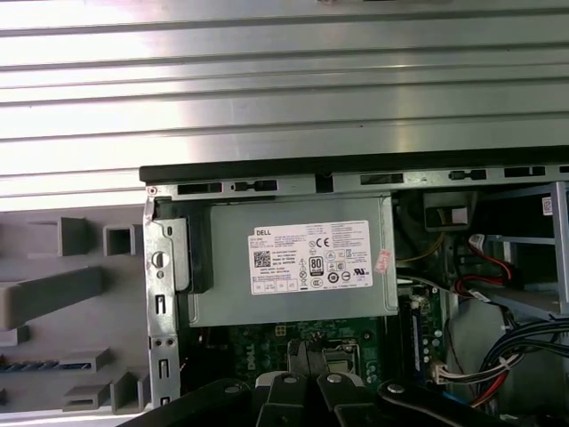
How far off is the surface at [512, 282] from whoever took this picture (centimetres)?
about 29.2 centimetres
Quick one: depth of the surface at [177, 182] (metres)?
about 0.214 metres
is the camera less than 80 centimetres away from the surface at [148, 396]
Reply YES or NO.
YES
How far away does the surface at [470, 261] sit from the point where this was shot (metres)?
about 0.351 metres
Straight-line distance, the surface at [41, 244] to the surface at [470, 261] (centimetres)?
about 44.5 centimetres
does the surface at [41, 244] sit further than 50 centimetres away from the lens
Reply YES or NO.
NO
